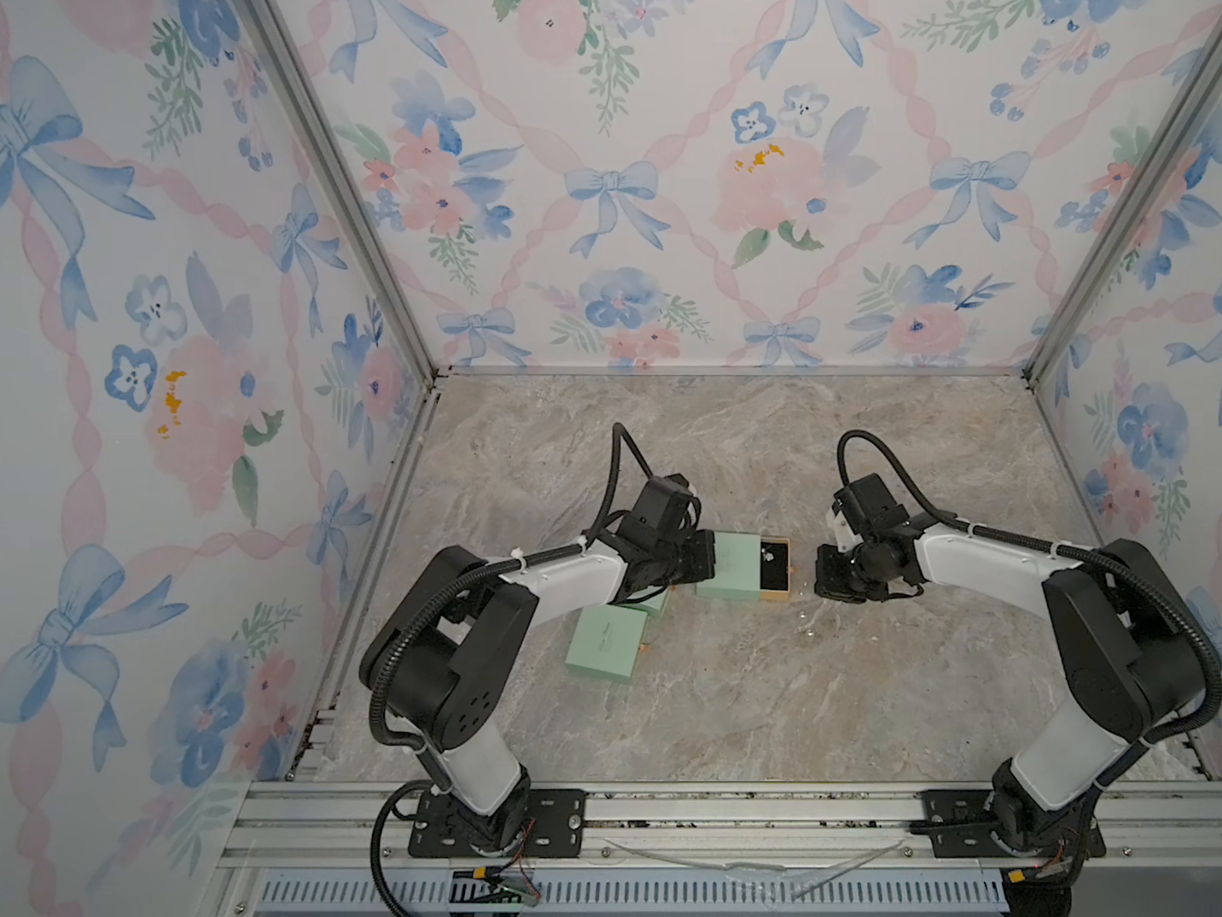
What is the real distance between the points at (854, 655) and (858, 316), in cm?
60.8
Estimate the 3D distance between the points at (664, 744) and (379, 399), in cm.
74.8
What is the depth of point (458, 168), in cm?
95.7
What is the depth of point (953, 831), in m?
0.750
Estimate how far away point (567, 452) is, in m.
1.112
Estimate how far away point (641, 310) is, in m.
1.170
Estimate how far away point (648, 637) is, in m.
0.904
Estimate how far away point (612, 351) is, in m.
1.240
